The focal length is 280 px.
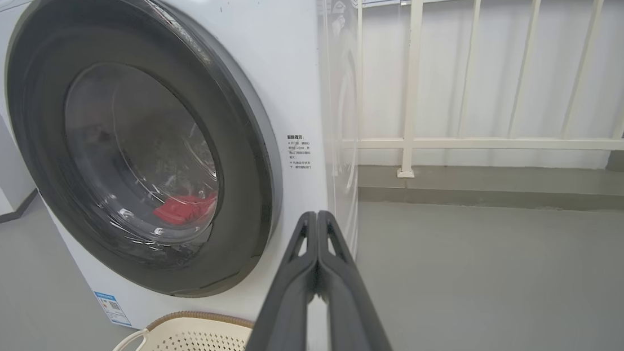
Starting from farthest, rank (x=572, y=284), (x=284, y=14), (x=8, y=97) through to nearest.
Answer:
(x=572, y=284)
(x=8, y=97)
(x=284, y=14)

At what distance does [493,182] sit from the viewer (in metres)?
1.104

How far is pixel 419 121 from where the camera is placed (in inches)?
46.46

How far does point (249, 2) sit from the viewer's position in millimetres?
293

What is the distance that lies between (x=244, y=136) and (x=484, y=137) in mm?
1119

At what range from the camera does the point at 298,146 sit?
350mm

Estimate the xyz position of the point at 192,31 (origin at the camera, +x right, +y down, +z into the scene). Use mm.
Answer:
(-127, -152, 284)

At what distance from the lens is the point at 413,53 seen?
966 millimetres

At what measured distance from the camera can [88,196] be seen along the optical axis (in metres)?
0.485

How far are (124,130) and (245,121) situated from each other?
13.81 inches

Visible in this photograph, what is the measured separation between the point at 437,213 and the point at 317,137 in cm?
88.2

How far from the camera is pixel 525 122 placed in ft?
3.616

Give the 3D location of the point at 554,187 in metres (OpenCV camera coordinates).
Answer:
(0.925, 0.045, 1.043)

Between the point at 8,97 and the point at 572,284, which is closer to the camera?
the point at 8,97

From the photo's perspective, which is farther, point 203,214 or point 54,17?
point 203,214

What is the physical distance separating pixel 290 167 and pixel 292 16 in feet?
0.580

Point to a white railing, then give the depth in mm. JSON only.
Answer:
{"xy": [511, 141], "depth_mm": 1066}

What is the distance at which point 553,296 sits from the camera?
0.667m
